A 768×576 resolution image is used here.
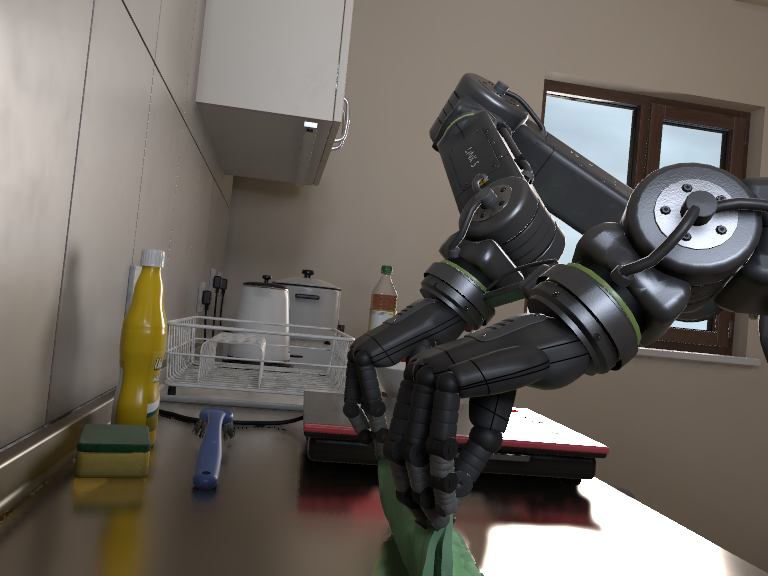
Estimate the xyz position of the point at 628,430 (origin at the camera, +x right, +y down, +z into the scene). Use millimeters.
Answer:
(1038, 605, 2740)

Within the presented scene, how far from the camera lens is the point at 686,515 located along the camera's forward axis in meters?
2.777

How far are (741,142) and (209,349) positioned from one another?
2691mm

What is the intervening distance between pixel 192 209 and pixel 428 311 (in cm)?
112.1

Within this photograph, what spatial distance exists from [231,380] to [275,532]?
71.5 cm

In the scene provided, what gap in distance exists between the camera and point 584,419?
270.9 cm

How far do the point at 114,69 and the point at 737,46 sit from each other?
115.76 inches

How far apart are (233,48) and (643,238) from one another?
1.230 m

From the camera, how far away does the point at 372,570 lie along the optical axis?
0.452 metres

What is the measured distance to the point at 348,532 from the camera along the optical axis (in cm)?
52.3

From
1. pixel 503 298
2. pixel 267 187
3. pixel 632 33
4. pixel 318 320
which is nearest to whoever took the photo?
pixel 503 298

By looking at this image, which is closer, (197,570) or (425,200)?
(197,570)

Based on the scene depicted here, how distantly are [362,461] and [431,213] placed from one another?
77.78 inches

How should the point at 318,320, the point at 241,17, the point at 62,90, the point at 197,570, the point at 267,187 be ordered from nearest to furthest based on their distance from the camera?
the point at 197,570 → the point at 62,90 → the point at 241,17 → the point at 318,320 → the point at 267,187

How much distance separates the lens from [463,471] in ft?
1.167

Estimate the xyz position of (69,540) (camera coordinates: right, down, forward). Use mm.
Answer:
(-220, 177, 452)

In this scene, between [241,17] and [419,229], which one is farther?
[419,229]

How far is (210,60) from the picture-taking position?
1.362 metres

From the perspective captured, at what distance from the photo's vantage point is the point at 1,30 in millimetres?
461

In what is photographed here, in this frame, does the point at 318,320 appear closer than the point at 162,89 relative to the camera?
No

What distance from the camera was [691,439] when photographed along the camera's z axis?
2788 millimetres

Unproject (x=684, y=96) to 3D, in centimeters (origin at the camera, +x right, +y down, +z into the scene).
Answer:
(132.6, -84.5, 284.8)

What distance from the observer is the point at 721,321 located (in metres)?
2.892
